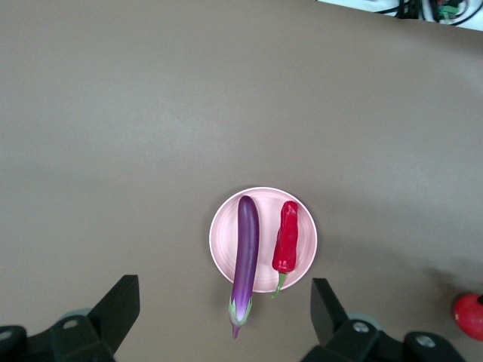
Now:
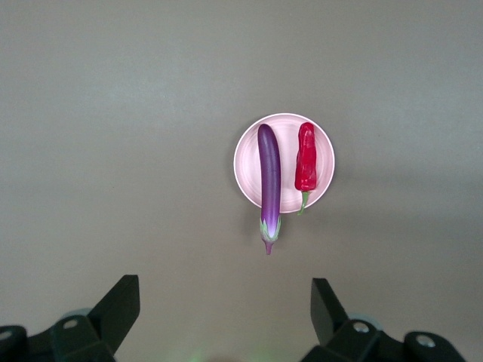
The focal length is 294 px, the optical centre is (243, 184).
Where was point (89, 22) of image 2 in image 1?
[82, 71]
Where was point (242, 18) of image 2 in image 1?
[237, 86]
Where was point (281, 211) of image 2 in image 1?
[255, 290]
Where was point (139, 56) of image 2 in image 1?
[128, 110]
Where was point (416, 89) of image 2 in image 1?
[409, 178]
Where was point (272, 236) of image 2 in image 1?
[240, 319]
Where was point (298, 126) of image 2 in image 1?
[282, 202]
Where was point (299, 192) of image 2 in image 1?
[276, 272]
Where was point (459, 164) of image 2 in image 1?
[449, 261]
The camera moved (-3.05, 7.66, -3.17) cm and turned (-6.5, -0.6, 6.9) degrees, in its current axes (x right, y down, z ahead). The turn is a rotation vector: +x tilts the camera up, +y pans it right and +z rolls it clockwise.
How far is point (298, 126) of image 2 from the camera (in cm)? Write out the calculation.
In image 1: (282, 202)
Lens distortion: small
Corrected for the turn = (282, 202) rotated by (6.5, 0.6, -6.9) degrees = (285, 164)
Shift in y = 164 − 126 = 38 px
Pixels from centre = 164 − 184 = -20 px
Depth = (focal length × move down − pixels from centre × move ahead) / shift = (294 × 7.66 − (-20) × (-3.17)) / 38 = (2252.04 − 63.4) / 38 = 2188.64 / 38 = 57.6 cm
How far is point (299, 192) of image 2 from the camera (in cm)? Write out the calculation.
In image 1: (276, 272)
Lens distortion: small
Corrected for the turn = (276, 272) rotated by (6.5, 0.6, -6.9) degrees = (286, 232)
Shift in y = 232 − 192 = 40 px
Pixels from centre = 232 − 184 = 48 px
Depth = (focal length × move down − pixels from centre × move ahead) / shift = (294 × 7.66 − 48 × (-3.17)) / 40 = (2252.04 − (-152.16)) / 40 = 2404.2 / 40 = 60.1 cm
